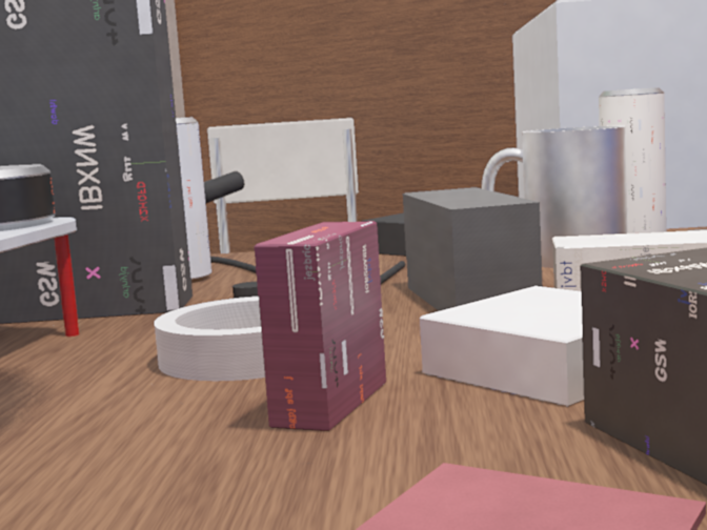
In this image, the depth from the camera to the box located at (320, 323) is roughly 15.5 inches.
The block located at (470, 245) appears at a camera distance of 22.7 inches.
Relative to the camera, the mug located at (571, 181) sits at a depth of 28.9 inches.
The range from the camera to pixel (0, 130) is 25.8 inches.
